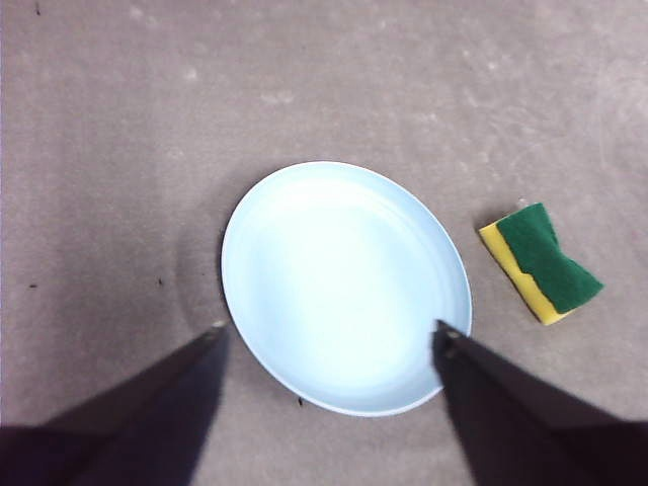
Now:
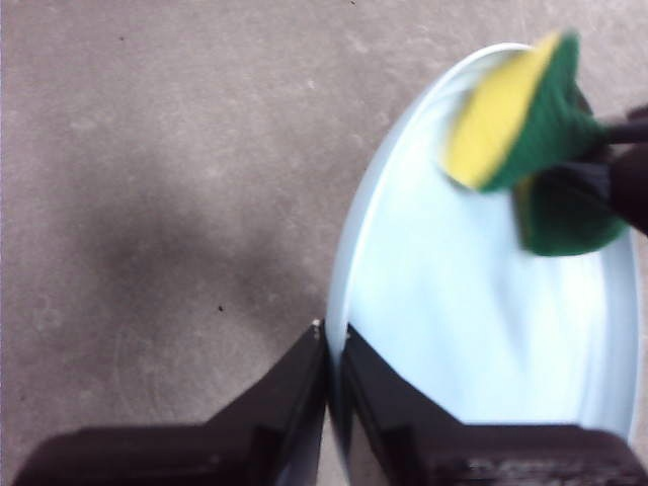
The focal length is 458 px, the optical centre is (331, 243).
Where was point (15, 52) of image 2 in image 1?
[229, 35]
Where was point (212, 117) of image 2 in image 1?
[359, 120]
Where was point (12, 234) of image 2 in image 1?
[213, 158]
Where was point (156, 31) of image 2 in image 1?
[328, 50]
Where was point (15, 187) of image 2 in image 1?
[219, 127]
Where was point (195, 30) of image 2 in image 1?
[355, 57]
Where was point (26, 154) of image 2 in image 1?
[229, 107]
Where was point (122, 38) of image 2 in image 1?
[303, 48]
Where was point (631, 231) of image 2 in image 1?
out of view
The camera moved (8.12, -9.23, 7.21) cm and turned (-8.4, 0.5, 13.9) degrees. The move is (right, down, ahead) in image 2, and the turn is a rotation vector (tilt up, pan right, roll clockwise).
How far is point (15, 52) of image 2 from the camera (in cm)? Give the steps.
Match in image 1: (229, 35)
Lens distortion: small
Corrected for the turn = (229, 35) rotated by (8.4, -0.5, -13.9) degrees = (157, -17)
Shift in x = 157 - 15 = 142 px
Pixels from centre = 157 - 331 = -174 px
Depth = (focal length * move right - pixels from centre * move ahead) / shift = (458 * 8.12 - (-174) * 7.21) / 142 = (3718.96 - (-1254.54)) / 142 = 4973.5 / 142 = 35.0 cm
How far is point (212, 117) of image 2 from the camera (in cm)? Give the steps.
Match in image 1: (359, 120)
Lens distortion: small
Corrected for the turn = (359, 120) rotated by (8.4, -0.5, -13.9) degrees = (316, 42)
Shift in x = 316 - 212 = 104 px
Pixels from centre = 316 - 331 = -15 px
Depth = (focal length * move right - pixels from centre * move ahead) / shift = (458 * 8.12 - (-15) * 7.21) / 104 = (3718.96 - (-108.15)) / 104 = 3827.11 / 104 = 36.8 cm
